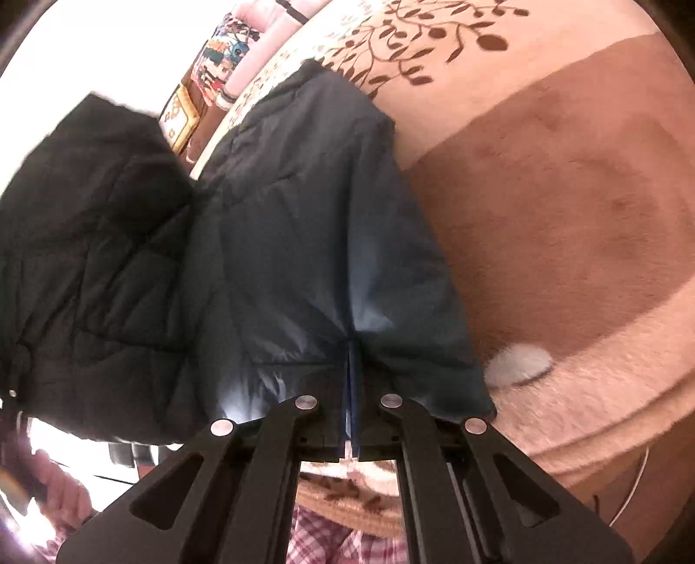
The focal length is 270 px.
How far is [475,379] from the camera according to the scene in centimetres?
8.9

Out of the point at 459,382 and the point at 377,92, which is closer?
the point at 459,382

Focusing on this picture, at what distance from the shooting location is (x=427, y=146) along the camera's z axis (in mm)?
139

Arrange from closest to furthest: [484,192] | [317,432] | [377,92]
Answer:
[317,432] → [484,192] → [377,92]

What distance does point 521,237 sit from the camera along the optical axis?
96 millimetres

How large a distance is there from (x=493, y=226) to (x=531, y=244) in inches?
0.77

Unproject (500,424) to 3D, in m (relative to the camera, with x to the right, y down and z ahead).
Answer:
(0.061, 0.055, 0.085)

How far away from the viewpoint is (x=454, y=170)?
12.4cm

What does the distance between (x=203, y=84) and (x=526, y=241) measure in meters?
1.255

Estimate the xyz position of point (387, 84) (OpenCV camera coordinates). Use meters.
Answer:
(0.034, -0.168, 0.176)

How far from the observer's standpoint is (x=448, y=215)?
0.402ft

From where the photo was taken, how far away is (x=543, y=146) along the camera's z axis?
0.091 m

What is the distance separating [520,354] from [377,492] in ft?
0.343

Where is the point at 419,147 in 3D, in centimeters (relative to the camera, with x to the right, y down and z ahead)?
(4.4, -8.4, 14.3)

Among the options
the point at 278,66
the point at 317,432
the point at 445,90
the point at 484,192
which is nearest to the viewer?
the point at 317,432

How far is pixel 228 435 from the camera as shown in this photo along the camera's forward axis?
63mm

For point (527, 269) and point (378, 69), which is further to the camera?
point (378, 69)

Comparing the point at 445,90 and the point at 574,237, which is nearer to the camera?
the point at 574,237

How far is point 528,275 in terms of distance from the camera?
0.091 metres

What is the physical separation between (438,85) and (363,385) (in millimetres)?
188

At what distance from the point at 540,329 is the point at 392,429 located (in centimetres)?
6.7

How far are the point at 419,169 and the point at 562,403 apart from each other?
137 millimetres

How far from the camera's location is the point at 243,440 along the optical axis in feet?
0.221
